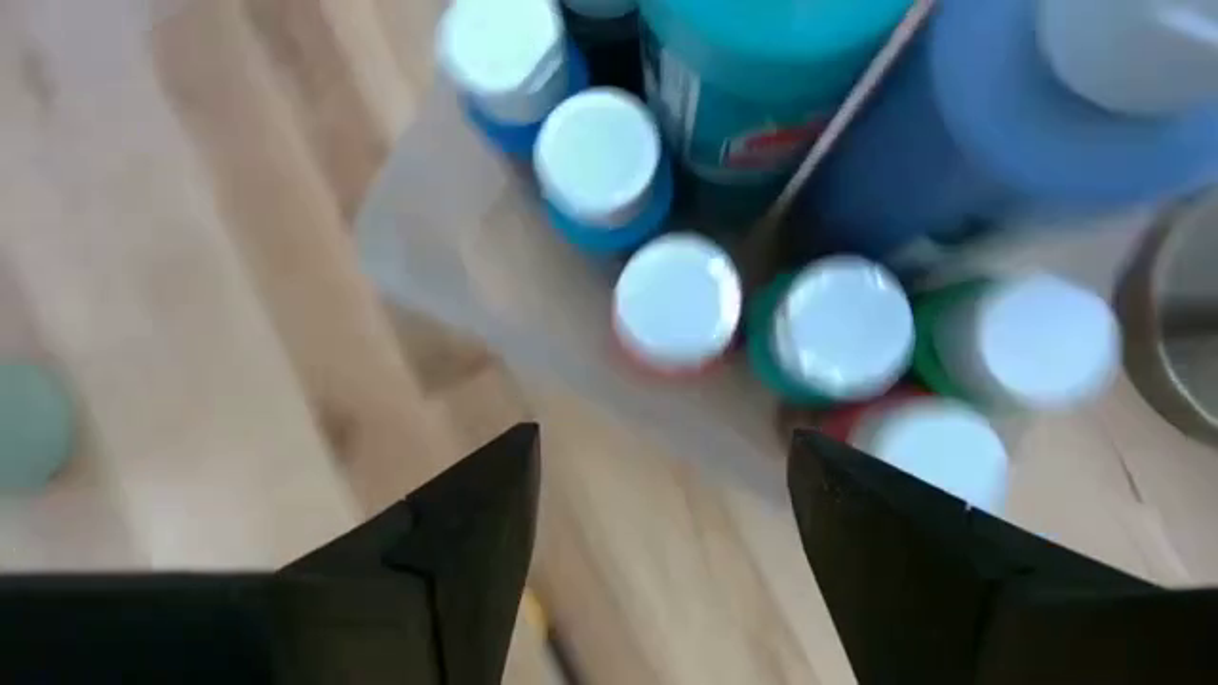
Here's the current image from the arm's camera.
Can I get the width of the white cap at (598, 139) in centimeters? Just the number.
2.7

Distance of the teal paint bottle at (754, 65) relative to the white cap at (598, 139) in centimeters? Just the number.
4.5

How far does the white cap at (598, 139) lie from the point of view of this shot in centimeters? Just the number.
13.4

